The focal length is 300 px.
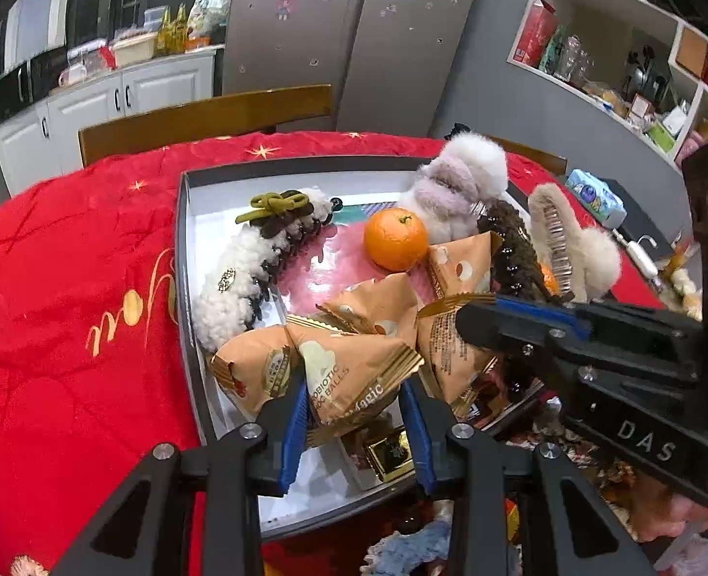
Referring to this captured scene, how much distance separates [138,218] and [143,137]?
33.7 cm

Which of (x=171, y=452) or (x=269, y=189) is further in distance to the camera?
(x=269, y=189)

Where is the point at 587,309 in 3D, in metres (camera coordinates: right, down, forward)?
(0.116, 0.009, 0.114)

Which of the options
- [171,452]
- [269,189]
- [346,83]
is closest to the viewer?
[171,452]

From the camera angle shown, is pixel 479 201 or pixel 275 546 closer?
pixel 275 546

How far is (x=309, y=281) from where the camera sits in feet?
0.575

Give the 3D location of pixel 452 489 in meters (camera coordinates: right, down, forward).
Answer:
(0.026, 0.052, 0.061)

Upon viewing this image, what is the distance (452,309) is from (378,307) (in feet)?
0.121

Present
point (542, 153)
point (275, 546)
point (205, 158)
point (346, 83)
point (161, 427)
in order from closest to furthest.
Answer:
point (275, 546), point (161, 427), point (205, 158), point (542, 153), point (346, 83)

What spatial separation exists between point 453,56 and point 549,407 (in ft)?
4.438

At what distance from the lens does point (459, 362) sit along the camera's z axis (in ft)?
0.423

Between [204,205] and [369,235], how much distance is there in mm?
121

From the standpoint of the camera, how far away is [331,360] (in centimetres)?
10.3

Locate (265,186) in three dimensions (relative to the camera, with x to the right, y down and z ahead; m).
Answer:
(-0.065, -0.076, 0.206)

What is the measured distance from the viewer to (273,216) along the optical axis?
15.8 centimetres

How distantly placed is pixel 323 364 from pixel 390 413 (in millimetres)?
45

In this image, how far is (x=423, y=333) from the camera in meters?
0.142

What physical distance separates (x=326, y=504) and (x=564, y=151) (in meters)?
1.093

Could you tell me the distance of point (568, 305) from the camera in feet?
0.419

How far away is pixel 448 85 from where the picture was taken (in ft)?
3.522

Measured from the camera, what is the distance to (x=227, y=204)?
0.654 ft

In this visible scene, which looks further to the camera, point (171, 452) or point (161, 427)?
point (161, 427)

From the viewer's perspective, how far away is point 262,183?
8.02 inches
